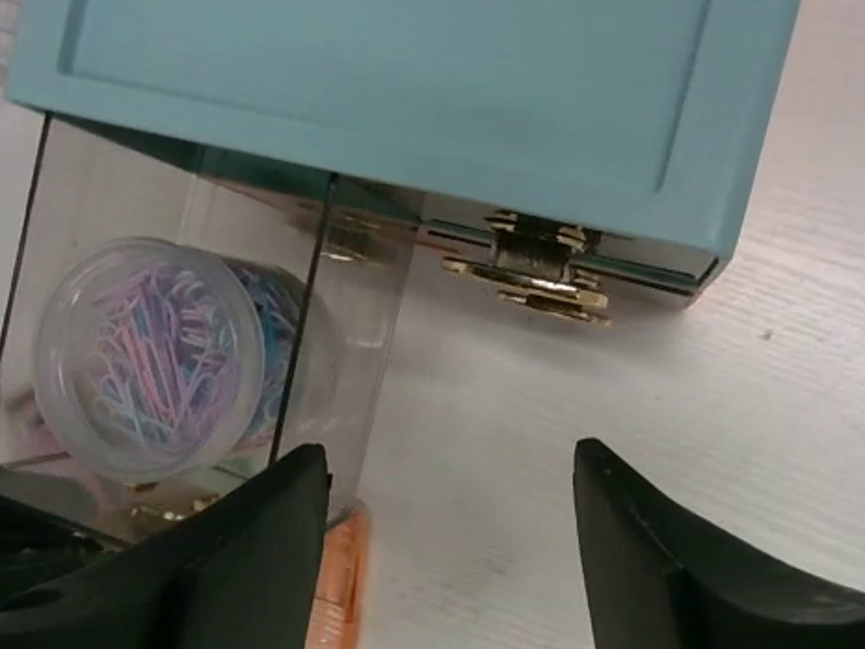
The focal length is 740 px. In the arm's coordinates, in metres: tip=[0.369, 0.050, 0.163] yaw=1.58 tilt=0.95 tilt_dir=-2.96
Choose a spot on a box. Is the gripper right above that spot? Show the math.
Box: pixel (417, 58)
Going straight down, the gripper lands at: (549, 432)
Error right in the picture ~ -0.003 m
Error up in the picture ~ 0.078 m
Picture right, in the arm's axes = (cos(yaw), sin(yaw)) = (cos(1.58), sin(1.58)) = (-0.009, 1.000)
Picture up, in the arm's axes = (-sin(yaw), cos(yaw)) = (-1.000, -0.009)
Move = error right * picture right + error up * picture up = -0.003 * (-0.009, 1.000) + 0.078 * (-1.000, -0.009) = (-0.078, -0.004) m
New position = tip + move = (0.369, 0.050) + (-0.078, -0.004) = (0.291, 0.046) m
Length of the move = sqrt((-0.078)**2 + (-0.004)**2) = 0.078 m
Lined up (within 0.02 m)? 0.078 >= 0.02, so no
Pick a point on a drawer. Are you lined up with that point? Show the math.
Drawer: pixel (114, 194)
Going straight down, the gripper lands at: (549, 432)
Error right in the picture ~ -0.194 m
Error up in the picture ~ 0.107 m
Picture right, in the arm's axes = (cos(yaw), sin(yaw)) = (cos(1.58), sin(1.58)) = (-0.009, 1.000)
Picture up, in the arm's axes = (-sin(yaw), cos(yaw)) = (-1.000, -0.009)
Move = error right * picture right + error up * picture up = -0.194 * (-0.009, 1.000) + 0.107 * (-1.000, -0.009) = (-0.105, -0.195) m
New position = tip + move = (0.369, 0.050) + (-0.105, -0.195) = (0.264, -0.145) m
Length of the move = sqrt((-0.105)**2 + (-0.195)**2) = 0.221 m
Lined up (within 0.02 m)? 0.221 >= 0.02, so no
